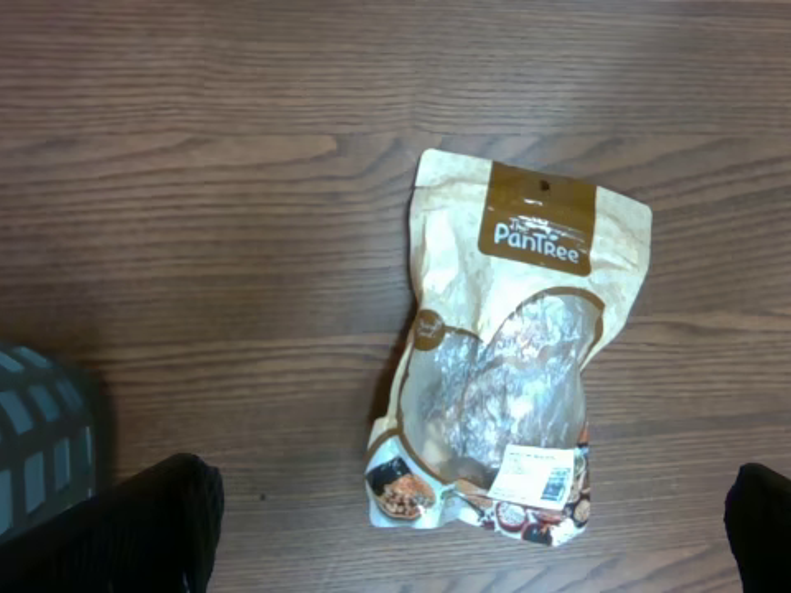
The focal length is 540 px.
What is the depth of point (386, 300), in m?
0.334
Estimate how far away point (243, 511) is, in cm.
32.4
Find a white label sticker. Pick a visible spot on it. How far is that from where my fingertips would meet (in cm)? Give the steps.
Where the fingertips would meet: at (466, 487), depth ≈ 9.5 cm
White label sticker: at (531, 483), depth ≈ 31.1 cm
Forward = object depth - fingertip depth = 31.1 - 9.5 = 21.6 cm
Right of the fingertips ≈ 3.6 cm
Down from the fingertips ≈ 7.4 cm
Total distance = √(forward² + right² + down²) = √(21.6² + 3.6² + 7.4²) = 23.1 cm
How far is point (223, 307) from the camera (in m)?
0.319
